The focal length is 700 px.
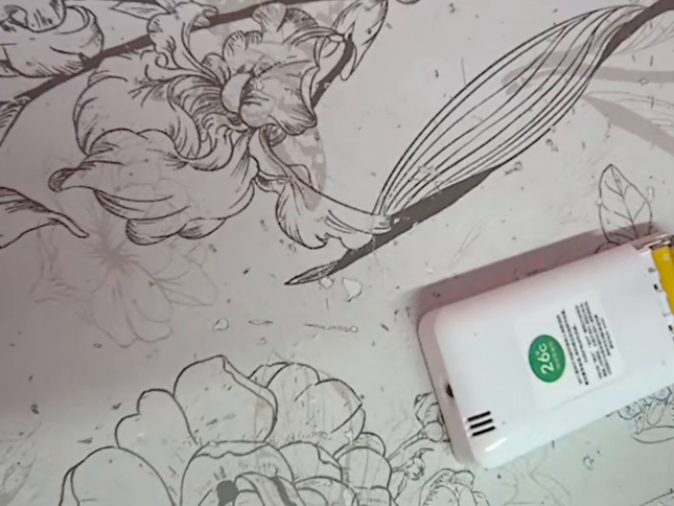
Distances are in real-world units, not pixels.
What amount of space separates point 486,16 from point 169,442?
0.669 feet

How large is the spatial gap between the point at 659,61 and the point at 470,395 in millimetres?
190

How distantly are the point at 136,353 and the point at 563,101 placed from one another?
20.1cm

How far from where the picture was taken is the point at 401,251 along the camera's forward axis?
0.261 meters

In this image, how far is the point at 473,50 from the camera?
0.291 meters

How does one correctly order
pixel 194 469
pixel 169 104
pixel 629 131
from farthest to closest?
pixel 629 131 → pixel 169 104 → pixel 194 469

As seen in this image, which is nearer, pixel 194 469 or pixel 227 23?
pixel 194 469

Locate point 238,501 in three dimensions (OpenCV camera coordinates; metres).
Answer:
(-0.031, 0.072, 0.224)

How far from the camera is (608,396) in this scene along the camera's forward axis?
257mm

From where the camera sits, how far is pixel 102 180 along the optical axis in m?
0.229

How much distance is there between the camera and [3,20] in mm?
229

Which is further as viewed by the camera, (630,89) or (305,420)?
(630,89)

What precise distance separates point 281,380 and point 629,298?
13.7cm

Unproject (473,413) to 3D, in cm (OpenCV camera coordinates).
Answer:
(4.6, 5.0, 24.0)

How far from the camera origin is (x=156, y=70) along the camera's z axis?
24.3 centimetres

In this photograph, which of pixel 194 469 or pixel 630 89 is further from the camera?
pixel 630 89

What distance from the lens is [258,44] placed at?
0.258m

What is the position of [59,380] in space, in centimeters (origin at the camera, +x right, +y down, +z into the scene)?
(-8.3, 3.5, 21.3)

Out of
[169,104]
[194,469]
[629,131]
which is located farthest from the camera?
[629,131]

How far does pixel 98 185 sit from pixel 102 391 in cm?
6.1

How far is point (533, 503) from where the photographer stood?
258 millimetres

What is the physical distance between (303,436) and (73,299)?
0.083 meters

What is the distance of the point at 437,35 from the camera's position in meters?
0.287
